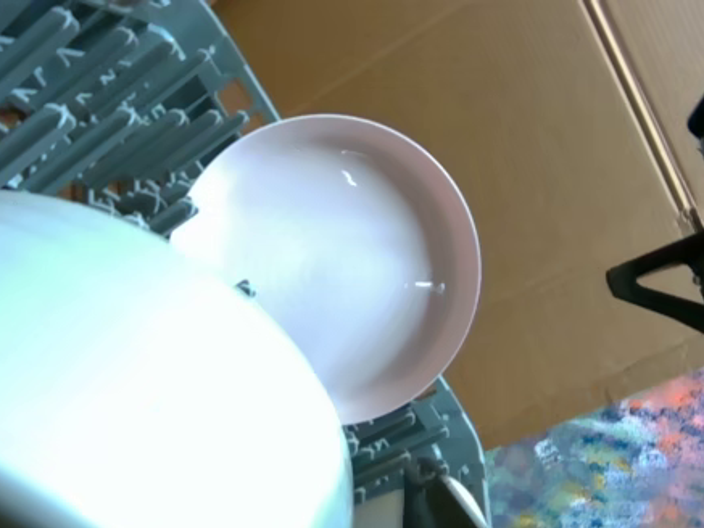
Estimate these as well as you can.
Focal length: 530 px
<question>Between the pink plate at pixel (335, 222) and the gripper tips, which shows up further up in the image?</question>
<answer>the pink plate at pixel (335, 222)</answer>
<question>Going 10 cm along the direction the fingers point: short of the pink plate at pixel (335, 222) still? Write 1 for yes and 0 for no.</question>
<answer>1</answer>
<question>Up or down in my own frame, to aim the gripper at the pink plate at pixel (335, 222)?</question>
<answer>down</answer>
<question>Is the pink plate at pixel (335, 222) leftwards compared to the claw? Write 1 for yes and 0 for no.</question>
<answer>1</answer>
